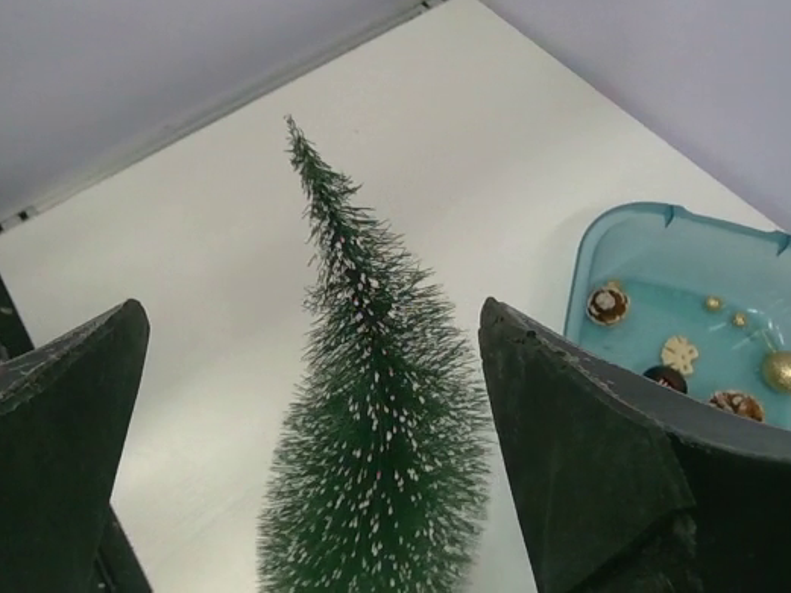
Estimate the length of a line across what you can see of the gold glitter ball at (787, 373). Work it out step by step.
Physical size ~ 3.7 cm
Edges: (787, 351), (787, 393)
Size in pixels = 393 - 351 = 42 px
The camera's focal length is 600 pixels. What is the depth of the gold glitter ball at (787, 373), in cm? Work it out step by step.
Distance = focal length * physical size / size in pixels = 600 * 3.7 / 42 = 52.9 cm
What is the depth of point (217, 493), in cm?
50.5
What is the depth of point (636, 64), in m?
0.688
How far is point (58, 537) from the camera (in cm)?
9.9
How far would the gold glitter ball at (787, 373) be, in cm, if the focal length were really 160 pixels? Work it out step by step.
Distance = focal length * physical size / size in pixels = 160 * 3.7 / 42 = 14.1 cm
